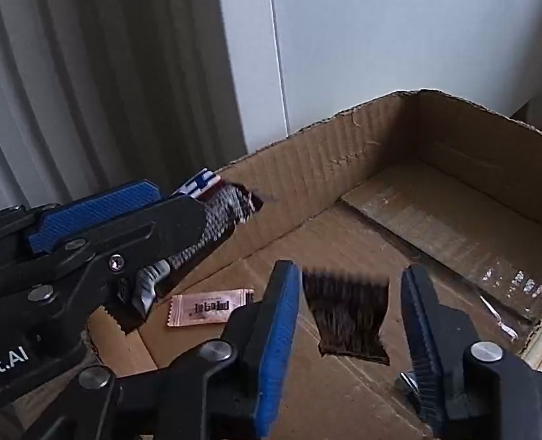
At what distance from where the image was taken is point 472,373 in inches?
2.80

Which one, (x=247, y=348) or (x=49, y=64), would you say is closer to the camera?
(x=247, y=348)

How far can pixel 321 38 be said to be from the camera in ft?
0.868

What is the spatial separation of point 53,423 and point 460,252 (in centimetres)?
22.5

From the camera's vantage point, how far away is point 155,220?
129 mm

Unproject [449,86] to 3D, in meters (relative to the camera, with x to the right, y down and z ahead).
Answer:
(0.197, -0.149, 0.407)

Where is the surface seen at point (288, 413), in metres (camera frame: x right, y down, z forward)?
(0.005, 0.089, 0.173)

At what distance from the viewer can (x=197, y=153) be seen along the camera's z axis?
1.182 feet

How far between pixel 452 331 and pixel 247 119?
19.8 centimetres

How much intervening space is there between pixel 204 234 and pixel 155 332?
0.096 meters

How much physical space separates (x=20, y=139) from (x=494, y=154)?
0.367 meters

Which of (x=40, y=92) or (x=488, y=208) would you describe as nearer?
(x=488, y=208)

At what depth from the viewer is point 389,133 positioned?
0.921 feet

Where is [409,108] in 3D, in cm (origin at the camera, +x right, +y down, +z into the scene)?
(9.9, -8.0, 27.4)

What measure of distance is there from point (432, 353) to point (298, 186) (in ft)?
0.607

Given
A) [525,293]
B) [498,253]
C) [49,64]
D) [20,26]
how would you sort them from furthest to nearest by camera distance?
[49,64]
[20,26]
[498,253]
[525,293]

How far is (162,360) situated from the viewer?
20.4 cm

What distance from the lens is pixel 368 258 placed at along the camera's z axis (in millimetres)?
238

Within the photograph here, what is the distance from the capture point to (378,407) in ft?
0.548

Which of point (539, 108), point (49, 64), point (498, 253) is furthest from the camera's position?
point (539, 108)

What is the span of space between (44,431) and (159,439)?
0.081ft

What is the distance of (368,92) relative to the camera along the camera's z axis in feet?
1.064

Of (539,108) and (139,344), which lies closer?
(139,344)
